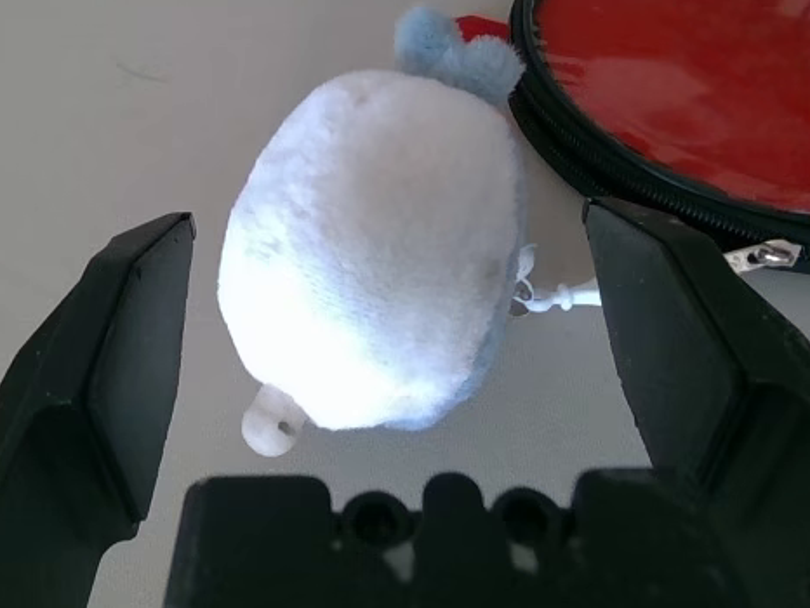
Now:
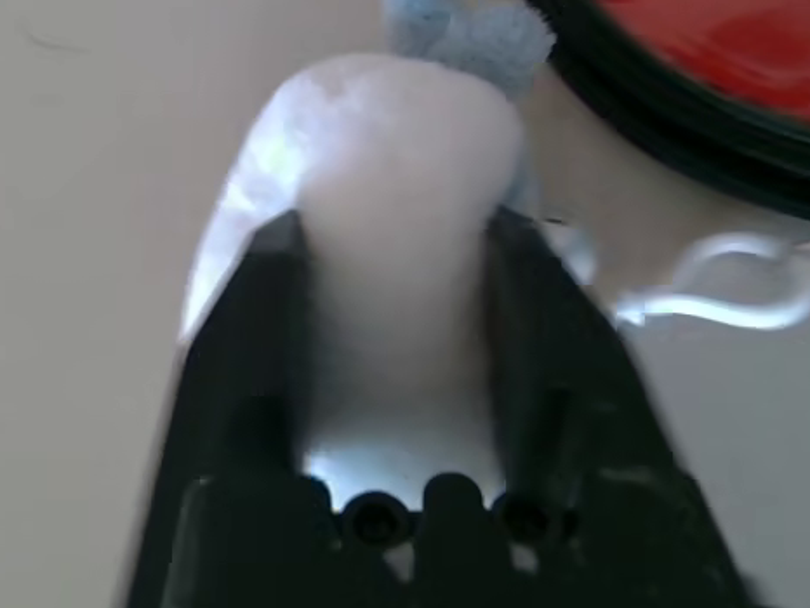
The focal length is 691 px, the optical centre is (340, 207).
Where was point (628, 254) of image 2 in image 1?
[561, 261]
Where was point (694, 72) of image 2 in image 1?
[620, 137]
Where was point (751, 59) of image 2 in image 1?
[662, 135]
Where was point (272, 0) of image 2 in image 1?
[309, 56]
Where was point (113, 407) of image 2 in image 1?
hidden
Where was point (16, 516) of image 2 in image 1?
hidden
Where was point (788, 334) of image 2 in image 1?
hidden
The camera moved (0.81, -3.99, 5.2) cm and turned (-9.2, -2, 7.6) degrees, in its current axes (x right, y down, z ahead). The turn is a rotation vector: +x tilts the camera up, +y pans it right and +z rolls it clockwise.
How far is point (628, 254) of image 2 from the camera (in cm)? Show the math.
Same point in image 1: (561, 261)
Lens distortion: small
Without the rotation = (561, 261) rotated by (9.2, 2, -7.6) degrees = (587, 118)
Shift in y = 118 - 254 = -136 px
Pixels from centre = 118 - 207 = -89 px
Depth = (focal length * move down - pixels from centre * move ahead) / shift = (691 * (-3.99) - (-89) * 5.2) / (-136) = (-2757.09 - (-462.8)) / (-136) = -2294.29 / (-136) = 16.9 cm
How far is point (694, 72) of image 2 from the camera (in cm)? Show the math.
Same point in image 1: (620, 137)
Lens distortion: small
Without the rotation = (620, 137) rotated by (9.2, 2, -7.6) degrees = (639, -20)
Shift in y = -20 - 72 = -92 px
Pixels from centre = -20 - 207 = -227 px
Depth = (focal length * move down - pixels from centre * move ahead) / shift = (691 * (-3.99) - (-227) * 5.2) / (-92) = (-2757.09 - (-1180.4)) / (-92) = -1576.69 / (-92) = 17.1 cm
